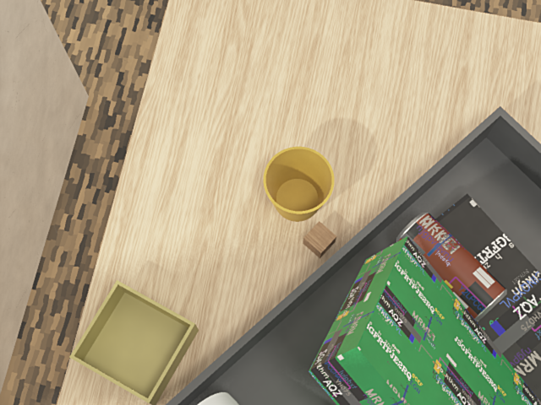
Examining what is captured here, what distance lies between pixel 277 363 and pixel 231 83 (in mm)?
375

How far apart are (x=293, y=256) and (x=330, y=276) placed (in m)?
0.06

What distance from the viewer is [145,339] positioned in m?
1.02

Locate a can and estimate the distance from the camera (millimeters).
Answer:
(455, 265), 961 millimeters

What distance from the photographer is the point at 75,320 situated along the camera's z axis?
1.64m

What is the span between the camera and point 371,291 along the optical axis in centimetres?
79.4

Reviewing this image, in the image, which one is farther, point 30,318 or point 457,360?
point 30,318

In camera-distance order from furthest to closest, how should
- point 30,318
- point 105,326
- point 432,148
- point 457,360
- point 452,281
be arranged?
point 30,318 → point 432,148 → point 105,326 → point 452,281 → point 457,360

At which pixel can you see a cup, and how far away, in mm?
(298, 182), 1076 mm

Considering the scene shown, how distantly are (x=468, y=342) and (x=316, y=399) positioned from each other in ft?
0.75

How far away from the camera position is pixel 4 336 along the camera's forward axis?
155.9cm

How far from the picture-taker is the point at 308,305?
102.9 cm

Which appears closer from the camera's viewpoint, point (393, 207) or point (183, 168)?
point (393, 207)

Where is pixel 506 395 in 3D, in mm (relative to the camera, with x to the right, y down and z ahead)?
(238, 195, 849)

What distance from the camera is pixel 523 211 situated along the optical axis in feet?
3.49

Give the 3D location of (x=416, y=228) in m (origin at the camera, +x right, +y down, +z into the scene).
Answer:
(0.169, 0.030, 0.977)

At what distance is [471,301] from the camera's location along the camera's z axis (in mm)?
954

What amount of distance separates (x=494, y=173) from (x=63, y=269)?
92.8 cm

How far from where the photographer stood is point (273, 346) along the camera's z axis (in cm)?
101.5
